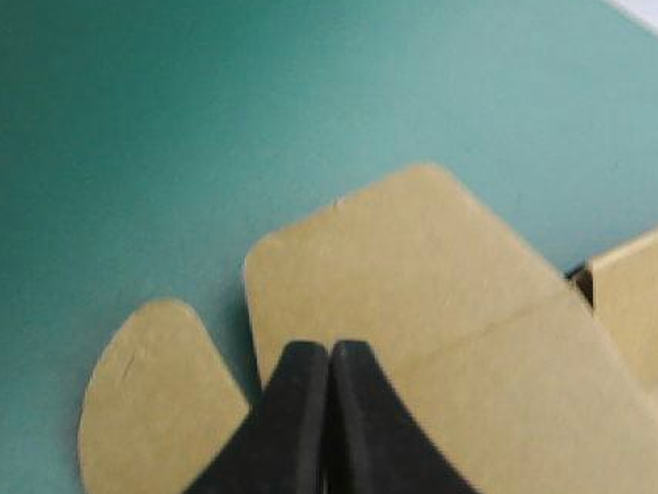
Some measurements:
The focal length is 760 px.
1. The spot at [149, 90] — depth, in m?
0.496 meters.
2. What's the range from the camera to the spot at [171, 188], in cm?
47.6 centimeters, roughly.
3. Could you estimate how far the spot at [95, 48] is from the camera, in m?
0.497 meters from the camera.
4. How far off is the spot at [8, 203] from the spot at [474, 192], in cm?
Roughly 29.8 centimeters.
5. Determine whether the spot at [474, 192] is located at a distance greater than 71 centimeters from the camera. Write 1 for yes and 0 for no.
0
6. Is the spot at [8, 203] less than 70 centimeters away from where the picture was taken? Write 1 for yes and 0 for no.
1
